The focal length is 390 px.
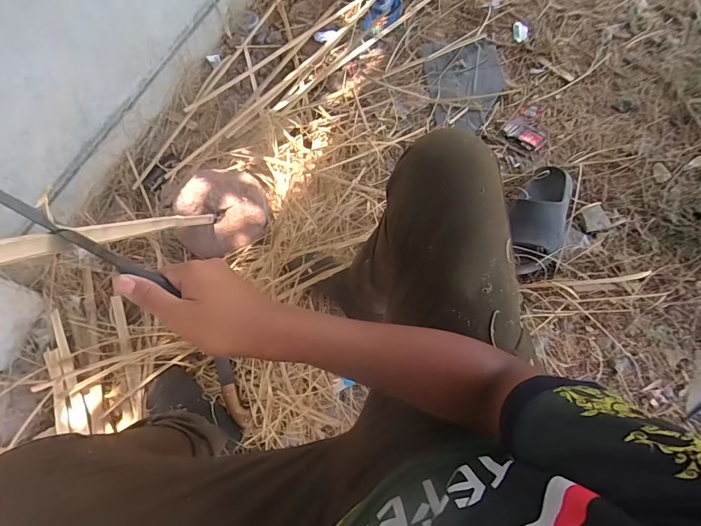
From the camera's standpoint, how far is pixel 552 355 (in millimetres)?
745

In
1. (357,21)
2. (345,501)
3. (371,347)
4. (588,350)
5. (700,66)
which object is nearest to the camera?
(371,347)

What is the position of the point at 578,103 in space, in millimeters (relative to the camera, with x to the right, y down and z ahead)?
(553, -387, 944)

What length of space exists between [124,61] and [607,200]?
113.8 centimetres

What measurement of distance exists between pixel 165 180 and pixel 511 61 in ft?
3.097

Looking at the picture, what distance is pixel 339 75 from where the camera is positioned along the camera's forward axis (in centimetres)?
107.7

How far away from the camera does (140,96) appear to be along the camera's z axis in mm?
985

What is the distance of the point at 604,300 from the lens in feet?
2.518

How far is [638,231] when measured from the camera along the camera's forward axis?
80.7 centimetres

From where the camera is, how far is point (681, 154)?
0.842 metres

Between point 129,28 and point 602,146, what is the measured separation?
1105mm

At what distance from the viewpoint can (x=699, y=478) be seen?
18.6cm

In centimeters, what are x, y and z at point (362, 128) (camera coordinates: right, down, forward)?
(3.1, -34.3, 99.3)

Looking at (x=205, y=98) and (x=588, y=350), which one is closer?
(x=588, y=350)

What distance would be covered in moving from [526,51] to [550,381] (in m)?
1.002

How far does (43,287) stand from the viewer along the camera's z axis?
0.891 meters

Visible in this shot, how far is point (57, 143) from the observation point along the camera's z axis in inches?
33.19

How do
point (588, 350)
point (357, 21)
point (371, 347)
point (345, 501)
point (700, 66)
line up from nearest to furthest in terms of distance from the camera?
1. point (371, 347)
2. point (345, 501)
3. point (588, 350)
4. point (700, 66)
5. point (357, 21)

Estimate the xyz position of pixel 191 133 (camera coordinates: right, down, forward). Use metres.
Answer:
(-0.424, -0.344, 1.038)

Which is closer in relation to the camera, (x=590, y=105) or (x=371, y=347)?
(x=371, y=347)

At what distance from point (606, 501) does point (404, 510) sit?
0.178 meters

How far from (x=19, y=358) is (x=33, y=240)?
767 mm

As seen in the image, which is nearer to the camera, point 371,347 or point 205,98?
point 371,347
